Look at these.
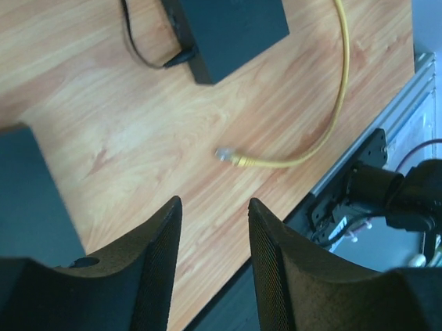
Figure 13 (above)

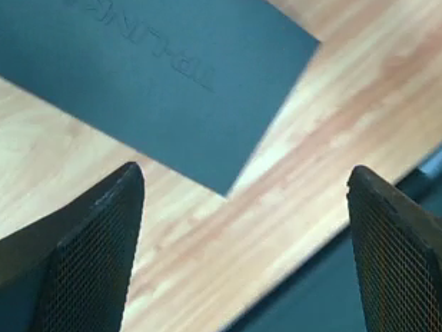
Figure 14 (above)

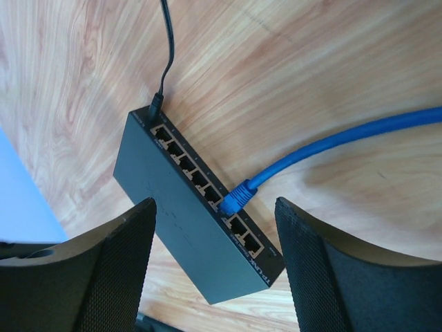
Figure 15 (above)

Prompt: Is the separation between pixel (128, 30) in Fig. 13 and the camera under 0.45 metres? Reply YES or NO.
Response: YES.

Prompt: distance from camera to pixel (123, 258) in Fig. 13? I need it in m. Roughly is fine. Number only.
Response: 0.08

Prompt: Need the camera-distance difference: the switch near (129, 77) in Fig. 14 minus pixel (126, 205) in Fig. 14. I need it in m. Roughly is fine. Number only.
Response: 0.14

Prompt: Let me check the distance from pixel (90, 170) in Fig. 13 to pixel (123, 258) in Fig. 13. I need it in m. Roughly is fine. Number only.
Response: 0.16

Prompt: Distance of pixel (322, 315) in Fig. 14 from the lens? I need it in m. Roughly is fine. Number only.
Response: 0.39

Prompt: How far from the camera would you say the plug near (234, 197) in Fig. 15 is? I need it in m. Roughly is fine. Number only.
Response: 0.17

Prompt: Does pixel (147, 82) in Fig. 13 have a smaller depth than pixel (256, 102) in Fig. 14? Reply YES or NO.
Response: YES.

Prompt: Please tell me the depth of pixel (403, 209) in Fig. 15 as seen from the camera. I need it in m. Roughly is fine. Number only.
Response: 0.12

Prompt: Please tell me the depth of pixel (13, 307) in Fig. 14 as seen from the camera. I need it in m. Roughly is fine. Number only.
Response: 0.07

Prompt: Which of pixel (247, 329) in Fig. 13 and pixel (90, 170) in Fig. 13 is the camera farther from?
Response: pixel (247, 329) in Fig. 13

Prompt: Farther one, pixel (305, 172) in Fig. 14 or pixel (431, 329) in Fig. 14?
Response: pixel (305, 172) in Fig. 14

